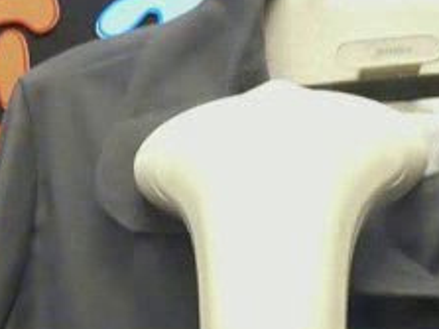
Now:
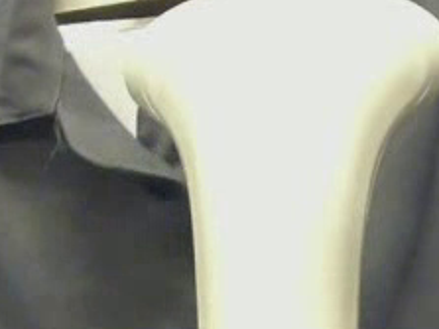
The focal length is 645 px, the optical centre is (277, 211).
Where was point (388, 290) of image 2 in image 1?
out of view
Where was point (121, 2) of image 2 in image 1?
[340, 81]
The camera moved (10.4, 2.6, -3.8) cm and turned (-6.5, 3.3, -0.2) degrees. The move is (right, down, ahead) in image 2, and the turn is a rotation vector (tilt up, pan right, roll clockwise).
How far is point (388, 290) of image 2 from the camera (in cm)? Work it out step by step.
In image 1: out of view, so can't triangulate
Depth by eye ≈ 30.5 cm
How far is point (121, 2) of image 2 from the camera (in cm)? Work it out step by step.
In image 1: (340, 81)
Lens distortion: too large to triangulate
Depth by eye ≈ 33.3 cm
